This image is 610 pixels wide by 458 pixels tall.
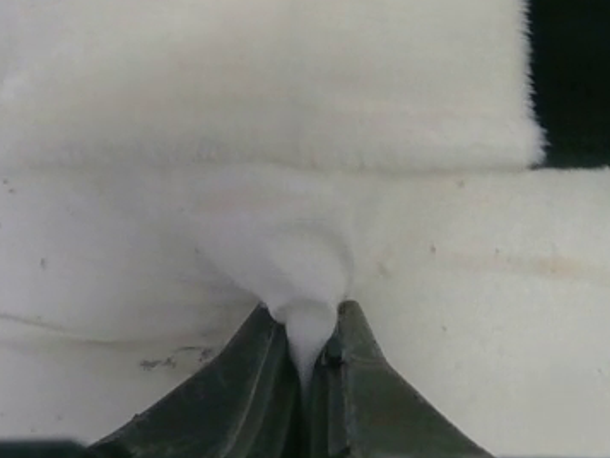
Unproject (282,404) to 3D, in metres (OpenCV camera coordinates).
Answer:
(-0.003, 0.023, 0.098)

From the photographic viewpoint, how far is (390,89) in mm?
125

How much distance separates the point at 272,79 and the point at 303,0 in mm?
14

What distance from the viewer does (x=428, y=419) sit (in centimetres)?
8.4

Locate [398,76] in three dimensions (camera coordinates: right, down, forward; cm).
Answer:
(1.6, -2.6, 12.6)

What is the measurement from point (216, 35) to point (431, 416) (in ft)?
0.222

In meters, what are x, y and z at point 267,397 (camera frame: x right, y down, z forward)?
(-0.005, 0.021, 0.094)

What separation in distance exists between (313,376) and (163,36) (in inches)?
2.27

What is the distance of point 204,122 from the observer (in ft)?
0.393

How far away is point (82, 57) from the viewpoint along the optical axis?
0.119 metres

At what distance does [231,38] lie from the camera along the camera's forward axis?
118mm

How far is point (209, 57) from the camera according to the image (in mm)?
118

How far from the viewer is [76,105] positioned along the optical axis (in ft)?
0.395

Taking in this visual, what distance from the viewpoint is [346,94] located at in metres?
0.123

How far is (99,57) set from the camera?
11.8 centimetres
